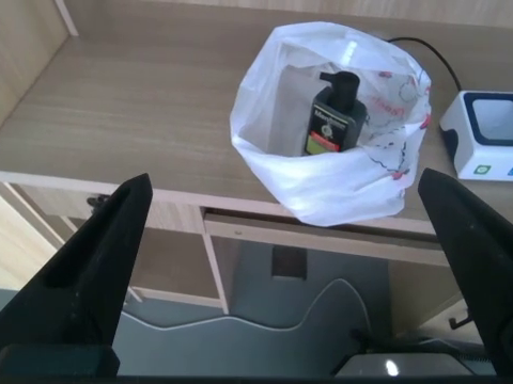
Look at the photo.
To fit around the bag, the fingers should spread 24.8cm.
The image puts the bag at a depth of 40.1cm.
The depth of the bottle is 42.7cm.
In the real scene, the bag at (x=338, y=188) and the bottle at (x=338, y=121) are separated by 8.7cm, point to point.
